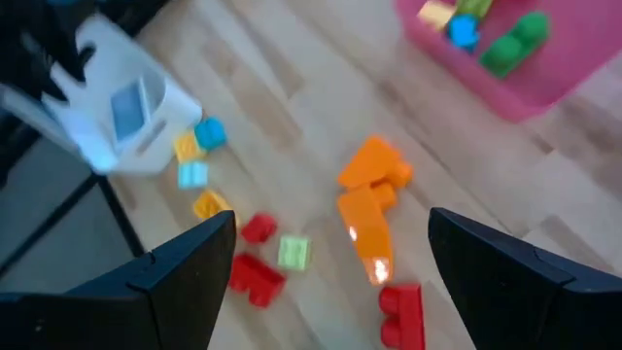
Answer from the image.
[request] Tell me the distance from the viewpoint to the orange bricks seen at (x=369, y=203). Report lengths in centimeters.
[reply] Approx. 32.1 centimeters
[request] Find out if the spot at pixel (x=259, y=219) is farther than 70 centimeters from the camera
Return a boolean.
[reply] False
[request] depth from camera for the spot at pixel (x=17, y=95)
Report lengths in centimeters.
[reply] Approx. 45.4 centimeters
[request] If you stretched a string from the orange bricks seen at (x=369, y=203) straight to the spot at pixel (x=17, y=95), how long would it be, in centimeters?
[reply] Approx. 52.1 centimeters
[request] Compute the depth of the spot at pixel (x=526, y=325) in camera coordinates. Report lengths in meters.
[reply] Approx. 0.070 meters
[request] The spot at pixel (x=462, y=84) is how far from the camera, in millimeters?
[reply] Approx. 340 millimeters
